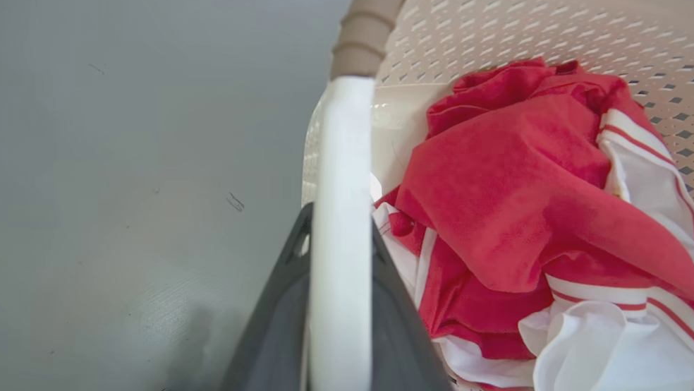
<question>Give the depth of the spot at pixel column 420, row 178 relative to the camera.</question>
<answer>Somewhere near 19.0 centimetres.</answer>
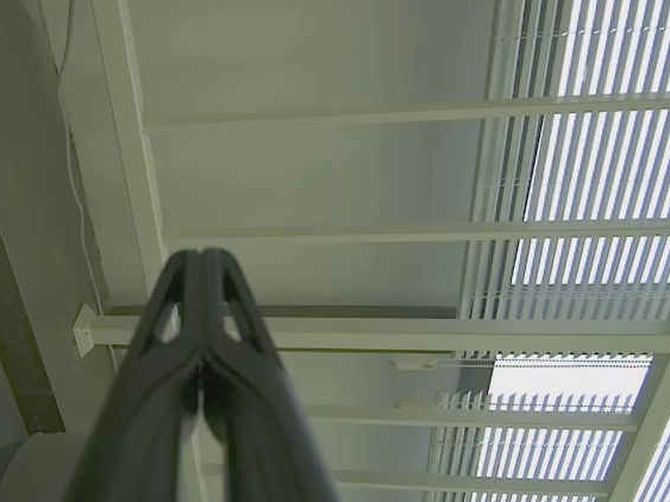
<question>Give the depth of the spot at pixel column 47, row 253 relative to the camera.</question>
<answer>Somewhere near 84.1 centimetres.</answer>
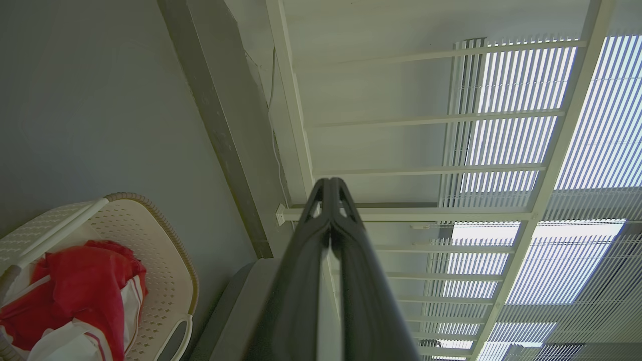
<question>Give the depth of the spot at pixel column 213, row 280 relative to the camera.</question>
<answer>Somewhere near 72.0 centimetres.</answer>
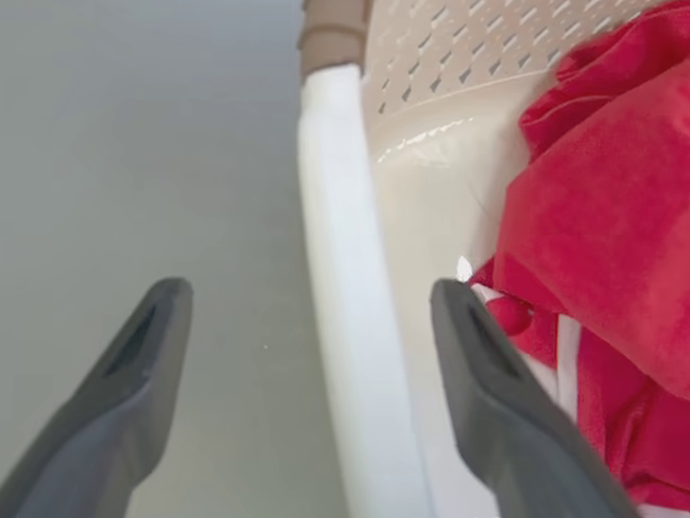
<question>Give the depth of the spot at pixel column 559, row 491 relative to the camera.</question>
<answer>Somewhere near 7.4 centimetres.</answer>
